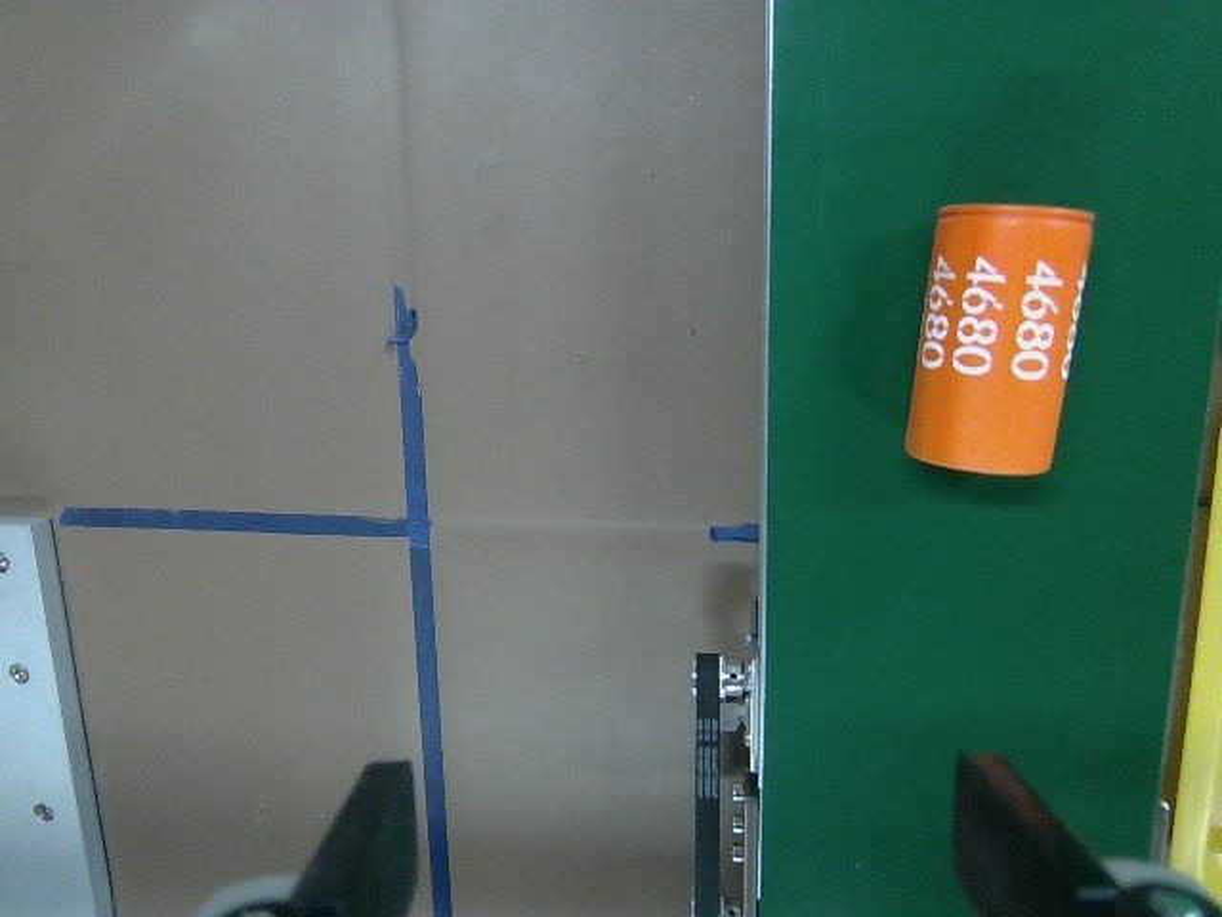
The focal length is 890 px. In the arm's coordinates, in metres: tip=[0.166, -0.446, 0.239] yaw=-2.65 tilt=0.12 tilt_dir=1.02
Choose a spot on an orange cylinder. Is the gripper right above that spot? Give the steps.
Orange cylinder: at (1007, 266)
Where the gripper would land: (697, 493)
Offset right in the picture: about 0.095 m
Offset up in the picture: about 0.093 m
Picture right, in the arm's axes = (cos(yaw), sin(yaw)) = (cos(-2.65), sin(-2.65)) = (-0.882, -0.472)
Picture up, in the arm's axes = (-sin(yaw), cos(yaw)) = (0.472, -0.882)
Move = offset right * picture right + offset up * picture up = 0.095 * (-0.882, -0.472) + 0.093 * (0.472, -0.882) = (-0.040, -0.127) m
Target = tip + move = (0.166, -0.446) + (-0.040, -0.127) = (0.126, -0.573) m
Distance to move = sqrt((-0.040)^2 + (-0.127)^2) = 0.133 m
Lined up (within 0.02 m)? 0.133 >= 0.02, so no
